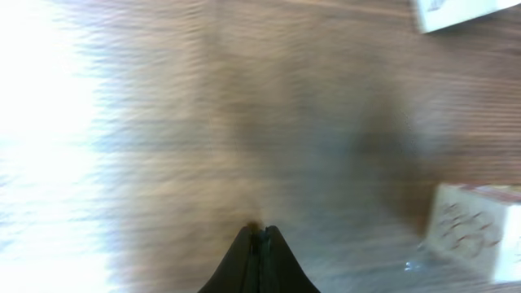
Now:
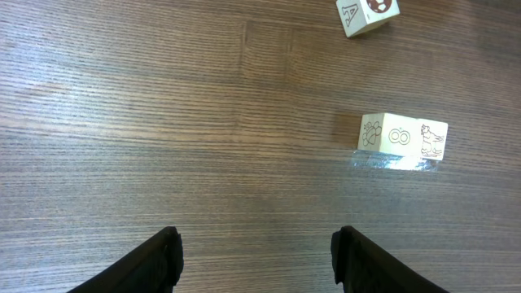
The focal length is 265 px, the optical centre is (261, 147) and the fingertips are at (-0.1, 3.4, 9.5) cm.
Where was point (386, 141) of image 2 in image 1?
[506, 260]
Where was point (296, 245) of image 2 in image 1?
out of view
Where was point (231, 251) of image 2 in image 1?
out of view
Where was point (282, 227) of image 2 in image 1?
out of view
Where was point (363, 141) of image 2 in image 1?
[443, 235]
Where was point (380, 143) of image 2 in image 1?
[495, 262]
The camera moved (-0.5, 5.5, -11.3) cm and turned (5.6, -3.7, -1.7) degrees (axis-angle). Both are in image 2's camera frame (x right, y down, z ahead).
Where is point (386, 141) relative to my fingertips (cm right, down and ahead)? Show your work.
In image 1: (506, 260)
Lens distortion: small
Without the rotation = (506, 260) rotated by (-5.6, 3.7, 1.7) degrees = (550, 310)
Shift in y = 310 - 141 = 169 px
Pixels from centre = 310 - 147 = 163 px
Depth = (focal length * move down - pixels from centre * move ahead) / shift = (265 * 5.5 - 163 * (-11.3)) / 169 = (1457.5 - (-1841.9)) / 169 = 3299.4 / 169 = 19.5 cm
Right of the camera = (x - centre x) * depth / focal length = (386 - 261) * 19.5 / 265 = 9.2 cm
Down from the camera = (y - centre y) * depth / focal length = (141 - 147) * 19.5 / 265 = -0.4 cm
Offset = (right, down, depth) - fingertips = (9.2, -0.4, 19.5) - (-0.1, 3.4, 9.5) = (9.3, -3.8, 10.0) cm
If I closed now, would that point be between the fingertips? no
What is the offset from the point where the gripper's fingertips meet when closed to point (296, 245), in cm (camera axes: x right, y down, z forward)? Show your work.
In image 1: out of view, so can't triangulate
Estimated depth ≈ 21.9 cm
Right of the camera = (x - centre x) * depth / focal length = (296 - 261) * 21.9 / 265 = 2.9 cm
Down from the camera = (y - centre y) * depth / focal length = (245 - 147) * 21.9 / 265 = 8.1 cm
Offset = (right, down, depth) - fingertips = (2.9, 8.1, 21.9) - (-0.1, 3.4, 9.5) = (3.0, 4.7, 12.4) cm
If I closed now, would that point be between the fingertips? no
